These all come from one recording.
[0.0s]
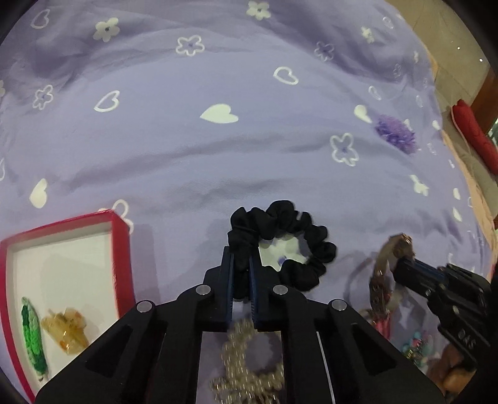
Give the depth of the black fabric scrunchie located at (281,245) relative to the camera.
It's 13.9 cm away.

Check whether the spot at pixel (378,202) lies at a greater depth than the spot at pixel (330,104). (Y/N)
N

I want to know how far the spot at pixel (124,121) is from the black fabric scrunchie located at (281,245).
About 19.6 cm.

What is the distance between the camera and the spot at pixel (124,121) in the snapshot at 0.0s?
Its depth is about 16.4 cm.

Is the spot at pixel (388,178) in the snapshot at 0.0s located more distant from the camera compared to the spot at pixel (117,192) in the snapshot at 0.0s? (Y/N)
Y

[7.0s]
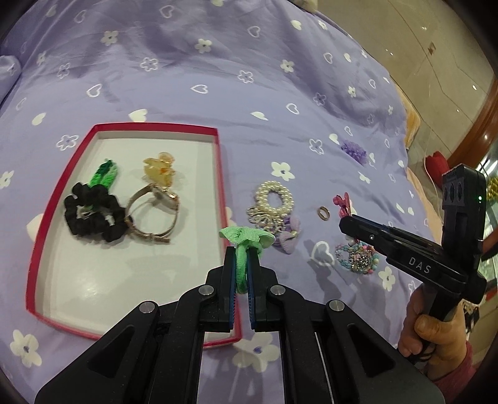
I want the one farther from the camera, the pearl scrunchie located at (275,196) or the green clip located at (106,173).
That's the pearl scrunchie.

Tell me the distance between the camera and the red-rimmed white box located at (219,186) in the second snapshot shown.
I'd say 22.5 cm.

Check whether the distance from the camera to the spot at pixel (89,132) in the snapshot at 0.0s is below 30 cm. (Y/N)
Y

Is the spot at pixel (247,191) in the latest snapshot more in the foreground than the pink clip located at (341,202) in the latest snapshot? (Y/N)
N

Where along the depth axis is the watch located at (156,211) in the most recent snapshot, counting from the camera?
I'd say 20.6 cm.

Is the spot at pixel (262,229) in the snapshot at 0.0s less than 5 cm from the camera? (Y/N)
N

